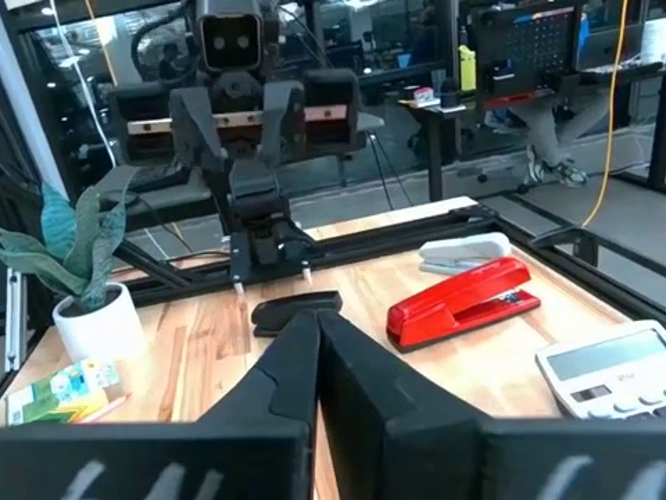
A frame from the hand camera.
**Question:** After img = np.flipud(img), which side of the black stapler at column 274, row 313 is the red stapler at column 473, row 299 on, right or left?
**Answer:** Right.

**Question:** Were the wrist camera rolled upside down about its lens axis, would the red stapler at column 473, row 299 show up to the right or left of the black stapler at column 274, row 313?
**Answer:** Left.

